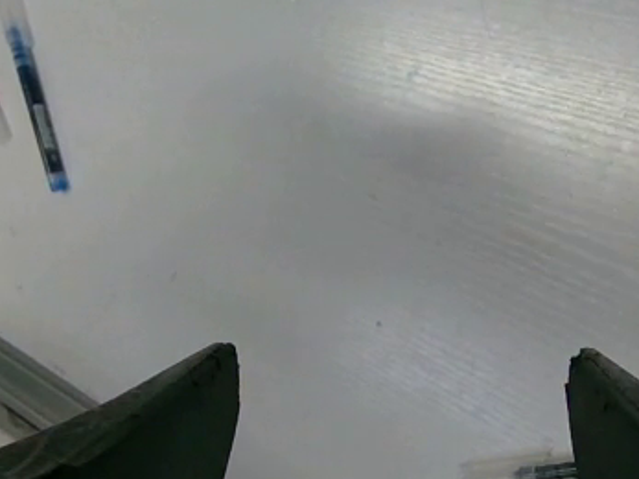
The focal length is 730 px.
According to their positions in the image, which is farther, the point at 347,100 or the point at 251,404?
the point at 251,404

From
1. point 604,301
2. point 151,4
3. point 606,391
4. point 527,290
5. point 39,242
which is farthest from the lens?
point 39,242

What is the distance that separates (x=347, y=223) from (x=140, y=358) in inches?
7.28

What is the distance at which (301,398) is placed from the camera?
0.393m

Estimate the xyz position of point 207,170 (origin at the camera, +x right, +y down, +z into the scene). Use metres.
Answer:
(-0.062, -0.038, 0.421)

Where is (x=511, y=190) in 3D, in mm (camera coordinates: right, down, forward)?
(83, -21, 308)

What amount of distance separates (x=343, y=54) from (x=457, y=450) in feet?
0.652

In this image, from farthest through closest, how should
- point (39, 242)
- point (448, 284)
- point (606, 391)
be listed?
point (39, 242) > point (448, 284) > point (606, 391)

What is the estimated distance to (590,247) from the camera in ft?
0.944

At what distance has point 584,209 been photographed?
28.8 centimetres

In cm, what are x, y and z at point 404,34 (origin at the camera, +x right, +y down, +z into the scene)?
(4.0, -9.5, 33.6)

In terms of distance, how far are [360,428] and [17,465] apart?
0.293 meters

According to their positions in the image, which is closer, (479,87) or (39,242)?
(479,87)

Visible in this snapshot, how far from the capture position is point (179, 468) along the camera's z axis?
0.119m

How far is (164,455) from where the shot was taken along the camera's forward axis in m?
0.112

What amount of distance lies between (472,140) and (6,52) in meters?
0.359

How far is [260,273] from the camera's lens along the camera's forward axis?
0.403m

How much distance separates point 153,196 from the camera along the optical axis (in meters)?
0.451

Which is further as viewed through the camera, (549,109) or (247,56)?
(247,56)

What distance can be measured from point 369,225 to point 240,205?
0.281 ft

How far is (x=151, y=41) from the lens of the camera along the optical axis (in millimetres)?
441

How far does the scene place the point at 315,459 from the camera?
1.279 ft

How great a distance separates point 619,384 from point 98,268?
42.2cm
